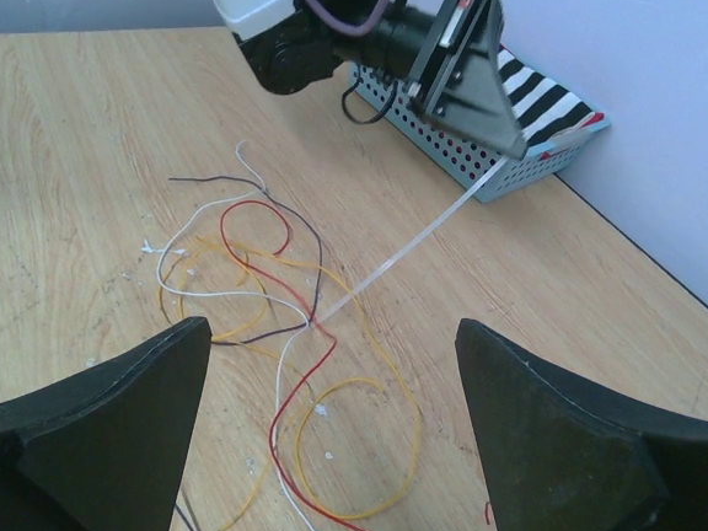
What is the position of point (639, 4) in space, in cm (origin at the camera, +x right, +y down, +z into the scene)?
(32.4, -29.6, 55.1)

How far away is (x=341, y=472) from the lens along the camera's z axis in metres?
0.33

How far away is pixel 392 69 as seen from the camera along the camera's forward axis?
0.40 meters

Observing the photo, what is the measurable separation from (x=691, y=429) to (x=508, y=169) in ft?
1.60

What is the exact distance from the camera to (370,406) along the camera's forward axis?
0.37m

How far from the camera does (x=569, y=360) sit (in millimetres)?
445

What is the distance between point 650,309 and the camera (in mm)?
518

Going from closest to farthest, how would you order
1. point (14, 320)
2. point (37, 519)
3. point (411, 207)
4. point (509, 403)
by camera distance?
1. point (37, 519)
2. point (509, 403)
3. point (14, 320)
4. point (411, 207)

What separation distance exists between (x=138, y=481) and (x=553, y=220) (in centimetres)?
57.2

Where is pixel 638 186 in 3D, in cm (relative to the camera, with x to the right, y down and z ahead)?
(35.4, -9.9, 60.3)

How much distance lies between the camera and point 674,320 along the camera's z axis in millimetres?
515

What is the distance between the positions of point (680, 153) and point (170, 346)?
62.5 centimetres

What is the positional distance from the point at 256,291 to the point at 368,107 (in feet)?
1.15

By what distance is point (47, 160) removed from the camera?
45.4 cm

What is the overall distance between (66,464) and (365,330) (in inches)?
13.65

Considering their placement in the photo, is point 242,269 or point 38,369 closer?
point 38,369

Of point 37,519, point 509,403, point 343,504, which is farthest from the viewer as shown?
point 343,504

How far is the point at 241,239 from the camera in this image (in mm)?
446

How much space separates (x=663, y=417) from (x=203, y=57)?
2.255 ft

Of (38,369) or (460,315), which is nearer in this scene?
(38,369)

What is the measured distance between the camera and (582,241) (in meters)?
0.57

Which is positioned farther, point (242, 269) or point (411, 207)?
point (411, 207)

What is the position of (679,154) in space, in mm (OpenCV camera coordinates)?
(374, -128, 557)
